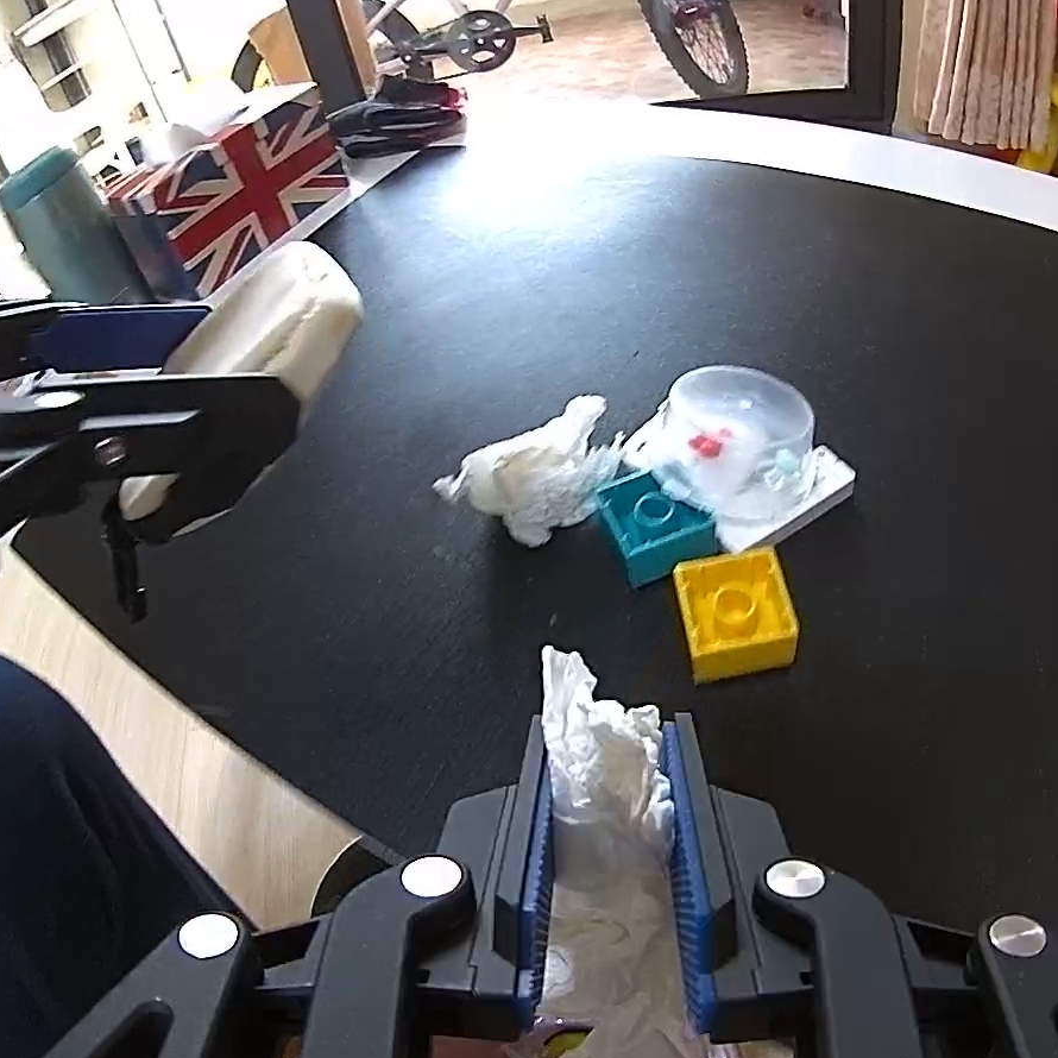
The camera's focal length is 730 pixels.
Before I do anything, I need to know how wide the yellow brick at (736, 609) is. (in centimetres) Round it. About 3 centimetres.
How far is the crumpled white tissue at (611, 837) located from the black table at (1020, 409), in centimetres? Round it. They're about 27 centimetres apart.
Camera distance of the Union Jack box at (238, 183), in centimetres? Round it. The camera is 42 centimetres from the Union Jack box at (238, 183).
For this image, determine the depth of the white card at (807, 503). (in centimetres) Round it. It's roughly 25 centimetres from the lens.
Need to know the nearer one: the crumpled white tissue at (611, 837) or the teal flask at (51, 228). Closer: the crumpled white tissue
